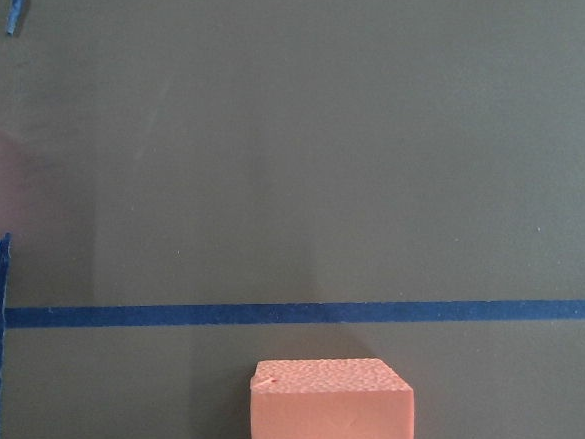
Weighing point (558,323) against point (271,387) for camera distance, the nearer is point (271,387).
Point (182,315) has a depth from the camera of 9.0 inches.
A straight line from point (404,216) to point (271,387) would be 4.3 inches long.
Point (78,282) has a depth from the camera of 9.0 inches.
